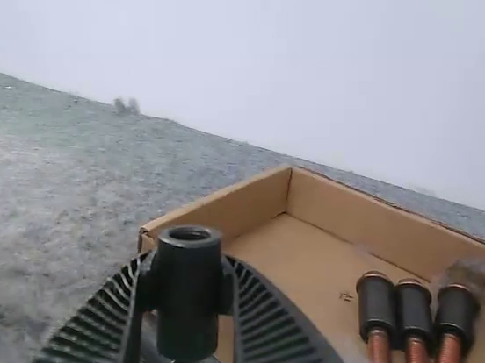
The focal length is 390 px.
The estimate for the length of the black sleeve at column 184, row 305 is 4 centimetres.
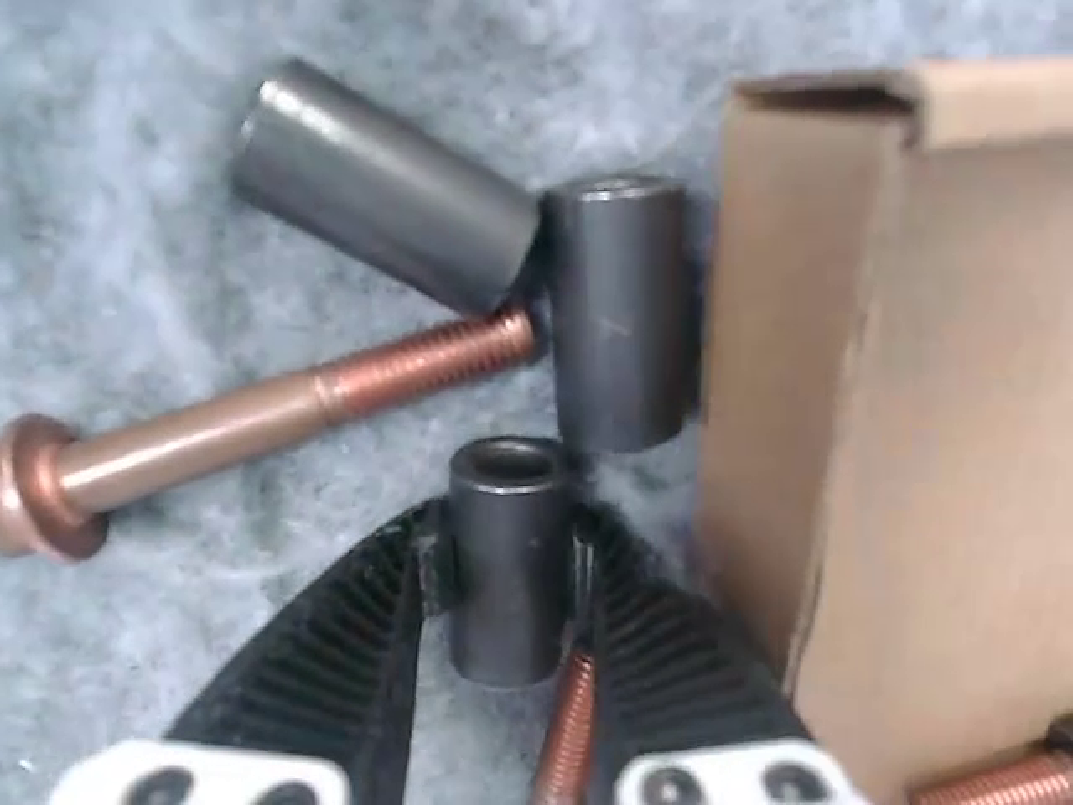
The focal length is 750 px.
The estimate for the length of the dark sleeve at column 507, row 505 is 4 centimetres.
